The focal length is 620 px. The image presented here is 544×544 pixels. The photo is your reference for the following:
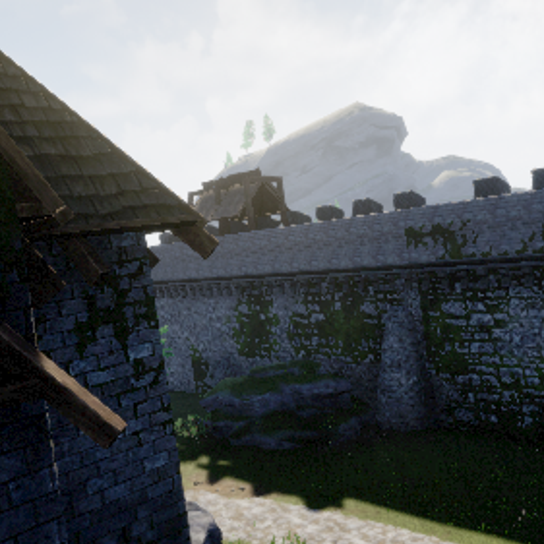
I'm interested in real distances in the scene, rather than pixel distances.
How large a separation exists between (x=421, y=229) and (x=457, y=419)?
29.3 ft

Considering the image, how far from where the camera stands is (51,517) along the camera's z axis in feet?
14.5

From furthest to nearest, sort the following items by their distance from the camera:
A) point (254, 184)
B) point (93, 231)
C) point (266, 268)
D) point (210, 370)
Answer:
point (210, 370) > point (254, 184) > point (266, 268) > point (93, 231)

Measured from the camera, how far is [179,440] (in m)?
31.7

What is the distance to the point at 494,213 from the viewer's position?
2507 centimetres

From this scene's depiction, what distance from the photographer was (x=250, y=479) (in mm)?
25745

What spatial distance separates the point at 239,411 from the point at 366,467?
8050 mm

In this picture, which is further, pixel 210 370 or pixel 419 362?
pixel 210 370

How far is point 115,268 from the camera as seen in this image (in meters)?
8.14

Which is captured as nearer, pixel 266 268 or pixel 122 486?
pixel 122 486

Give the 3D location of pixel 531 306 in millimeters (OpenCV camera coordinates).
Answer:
(10667, 1436, 24969)

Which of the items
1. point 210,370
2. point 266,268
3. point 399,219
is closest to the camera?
point 399,219

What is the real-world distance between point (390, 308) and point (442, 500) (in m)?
10.7

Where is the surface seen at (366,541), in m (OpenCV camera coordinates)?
(2.95, 8.27, 19.04)

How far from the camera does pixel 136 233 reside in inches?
330

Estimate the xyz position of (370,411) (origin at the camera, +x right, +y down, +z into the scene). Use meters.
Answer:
(4.94, 6.90, 30.55)

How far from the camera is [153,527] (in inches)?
329

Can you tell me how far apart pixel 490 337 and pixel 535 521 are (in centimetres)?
928

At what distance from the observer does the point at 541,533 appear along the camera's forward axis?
1803cm

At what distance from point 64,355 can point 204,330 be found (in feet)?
115

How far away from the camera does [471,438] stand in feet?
87.5

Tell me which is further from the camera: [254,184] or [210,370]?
[210,370]

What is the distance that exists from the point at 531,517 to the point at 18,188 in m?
19.1
